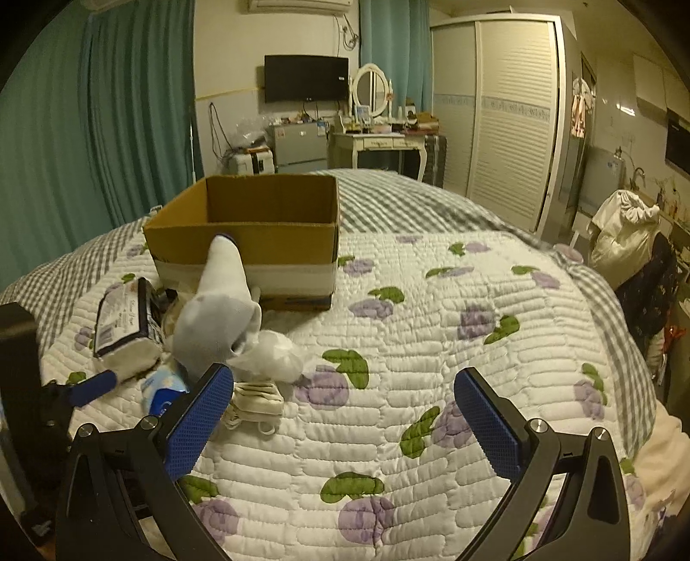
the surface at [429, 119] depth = 6.4 feet.
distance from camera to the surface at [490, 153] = 6.1 feet.
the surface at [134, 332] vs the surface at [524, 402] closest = The surface at [524, 402].
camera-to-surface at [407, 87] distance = 6.5 feet.
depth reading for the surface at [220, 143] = 5.5 feet.
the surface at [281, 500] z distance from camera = 0.5 feet.
